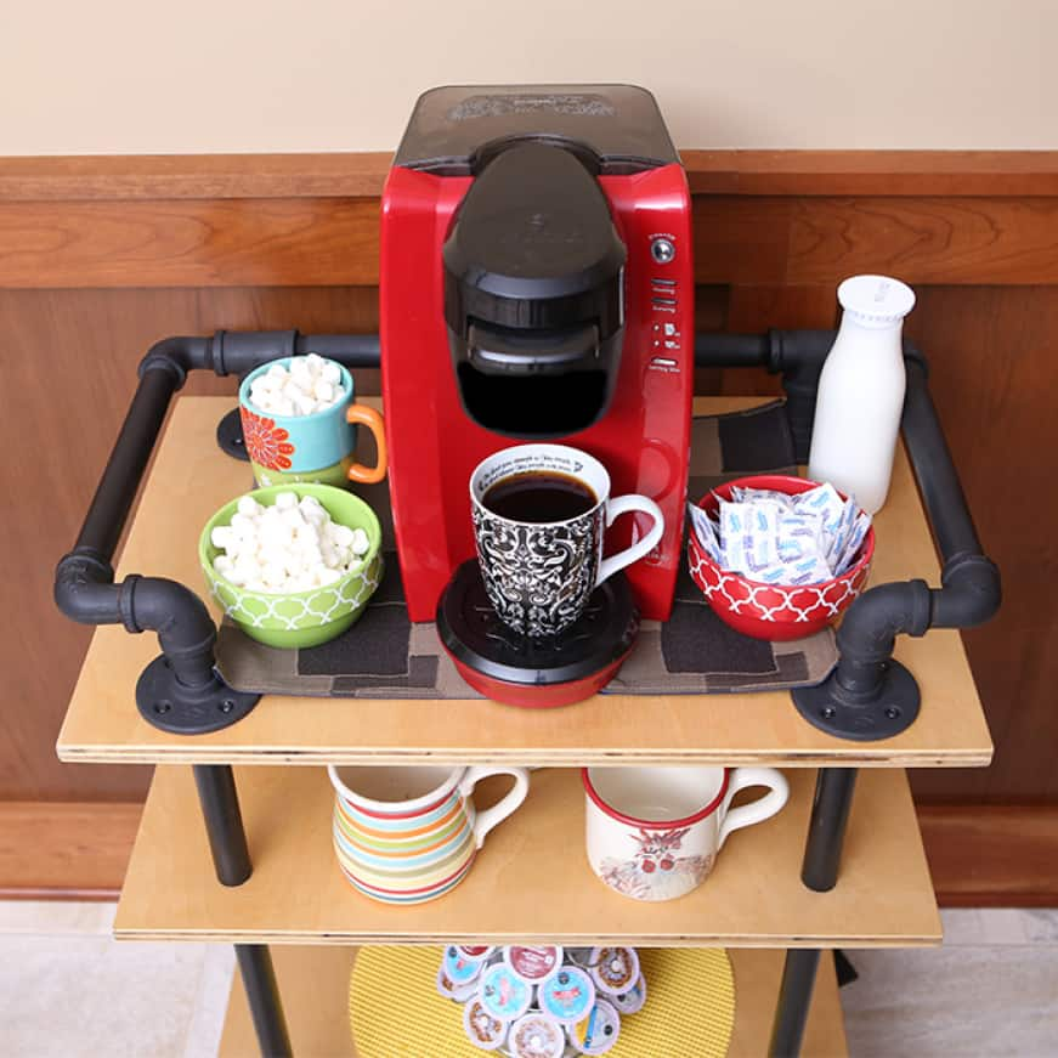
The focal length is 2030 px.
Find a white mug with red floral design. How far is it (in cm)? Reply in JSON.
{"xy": [668, 822], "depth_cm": 148.4}
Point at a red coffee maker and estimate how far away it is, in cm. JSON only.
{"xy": [536, 313], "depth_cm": 122.1}
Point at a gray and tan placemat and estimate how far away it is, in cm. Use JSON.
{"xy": [650, 661], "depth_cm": 143.1}
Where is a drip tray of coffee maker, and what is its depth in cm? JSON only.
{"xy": [535, 657], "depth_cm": 138.9}
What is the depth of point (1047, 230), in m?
1.66
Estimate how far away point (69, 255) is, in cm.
168.4
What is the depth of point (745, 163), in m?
1.63
